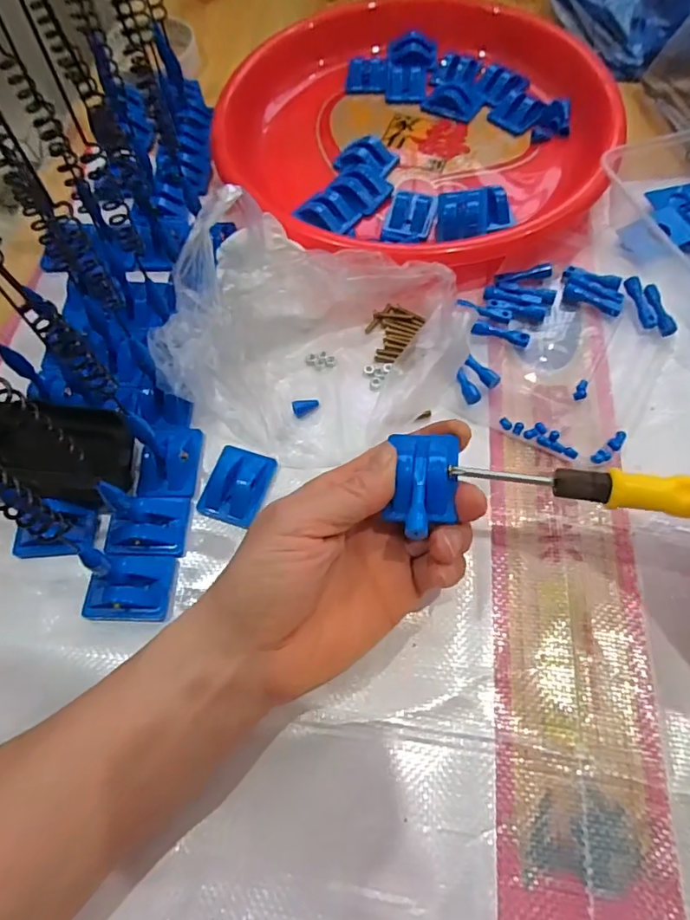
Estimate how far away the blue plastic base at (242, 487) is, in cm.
30.4
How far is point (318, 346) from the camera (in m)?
0.28
